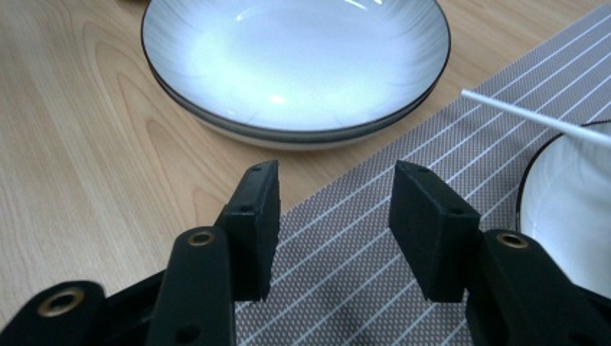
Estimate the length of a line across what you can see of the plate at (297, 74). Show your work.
Actual span ≈ 14.7 cm
Edge pixels: (153, 74), (440, 74)
Span in pixels = 440 − 153 = 287 px
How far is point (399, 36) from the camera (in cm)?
21.1
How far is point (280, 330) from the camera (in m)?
0.13
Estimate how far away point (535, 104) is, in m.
0.21
